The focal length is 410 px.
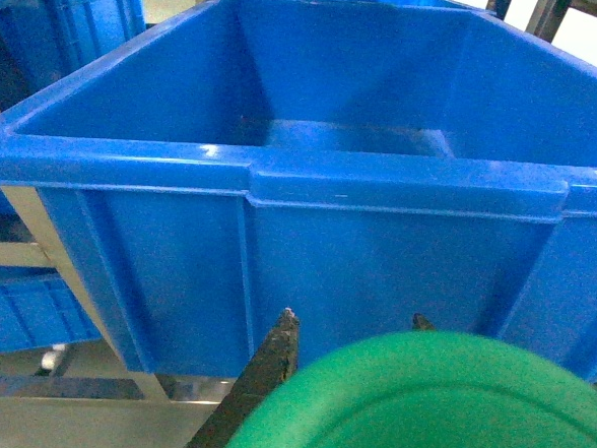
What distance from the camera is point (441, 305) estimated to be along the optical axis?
210 millimetres

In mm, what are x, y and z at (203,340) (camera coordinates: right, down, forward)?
(-57, 71, 244)

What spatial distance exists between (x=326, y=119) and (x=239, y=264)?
1.546 feet

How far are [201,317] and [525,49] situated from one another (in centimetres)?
39.7

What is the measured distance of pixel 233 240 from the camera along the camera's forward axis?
19.0cm

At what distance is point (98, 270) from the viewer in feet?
0.70

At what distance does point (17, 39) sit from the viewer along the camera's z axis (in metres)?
0.50

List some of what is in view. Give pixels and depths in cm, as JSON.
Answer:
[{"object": "green button", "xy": [428, 409], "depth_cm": 6.0}]

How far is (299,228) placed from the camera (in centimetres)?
18.2

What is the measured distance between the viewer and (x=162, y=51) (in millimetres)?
331

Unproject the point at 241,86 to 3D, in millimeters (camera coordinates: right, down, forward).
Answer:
(-85, -202, 604)

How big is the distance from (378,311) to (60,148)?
0.17m

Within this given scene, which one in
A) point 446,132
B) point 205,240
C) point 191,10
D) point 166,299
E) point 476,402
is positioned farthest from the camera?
point 446,132

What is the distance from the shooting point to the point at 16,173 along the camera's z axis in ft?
0.54

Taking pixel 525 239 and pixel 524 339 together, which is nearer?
pixel 525 239

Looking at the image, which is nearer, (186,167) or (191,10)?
(186,167)

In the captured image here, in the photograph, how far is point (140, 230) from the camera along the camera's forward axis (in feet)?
0.63

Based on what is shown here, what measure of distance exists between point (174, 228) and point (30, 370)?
2.903 feet
